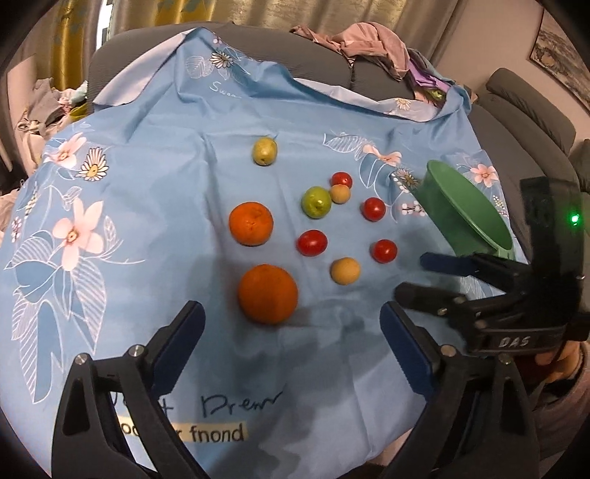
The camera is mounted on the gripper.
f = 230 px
how far is it the point at column 382, row 171 to the point at column 409, row 73
Report lengths in m.
0.584 metres
From the camera, how far is the point at column 480, row 159 (m)?
0.591 metres
what depth is the point at column 382, row 171 at
Report lengths in m.
0.331 metres
What's the length of the vector from the point at column 480, row 159 to the point at column 265, row 118 (m)?
0.777 metres
